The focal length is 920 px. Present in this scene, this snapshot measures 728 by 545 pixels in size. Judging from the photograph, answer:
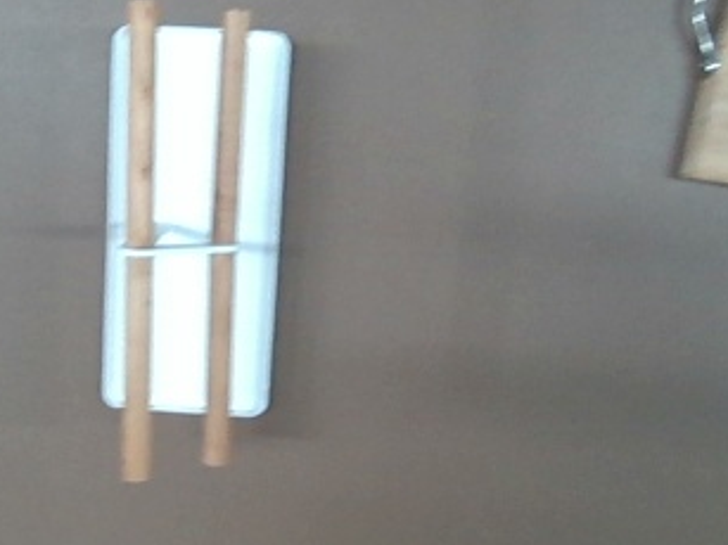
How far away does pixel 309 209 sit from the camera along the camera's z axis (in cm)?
57.8

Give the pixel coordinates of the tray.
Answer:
(198, 219)

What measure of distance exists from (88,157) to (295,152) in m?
0.13

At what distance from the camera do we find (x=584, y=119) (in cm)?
58.5

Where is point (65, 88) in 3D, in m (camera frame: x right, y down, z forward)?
(-0.184, -0.113, 0.553)

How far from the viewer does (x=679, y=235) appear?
1.971 feet

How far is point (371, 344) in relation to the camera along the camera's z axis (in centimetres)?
59.4

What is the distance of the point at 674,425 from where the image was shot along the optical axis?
620 millimetres

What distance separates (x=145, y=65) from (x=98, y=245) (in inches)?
6.78

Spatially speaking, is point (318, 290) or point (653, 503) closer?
point (318, 290)

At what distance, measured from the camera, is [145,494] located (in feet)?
1.96

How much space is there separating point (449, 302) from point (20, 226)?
27.6 centimetres

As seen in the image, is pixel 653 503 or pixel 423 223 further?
pixel 653 503

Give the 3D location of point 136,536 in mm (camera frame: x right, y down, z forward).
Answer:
(-154, 178, 600)

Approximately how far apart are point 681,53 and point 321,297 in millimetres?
263

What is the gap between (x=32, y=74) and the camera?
550 mm

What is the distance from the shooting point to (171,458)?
594 millimetres

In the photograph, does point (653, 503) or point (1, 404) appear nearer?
point (1, 404)
